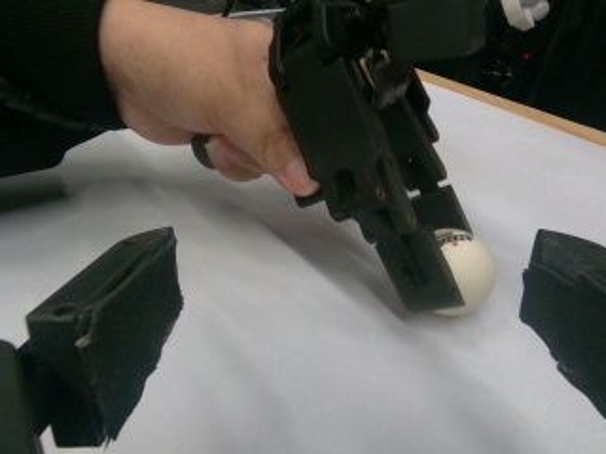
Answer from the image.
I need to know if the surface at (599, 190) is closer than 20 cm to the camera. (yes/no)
no
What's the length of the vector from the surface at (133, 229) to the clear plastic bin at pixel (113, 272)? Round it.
no clear plastic bin visible
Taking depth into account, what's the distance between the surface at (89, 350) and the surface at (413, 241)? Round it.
13 cm
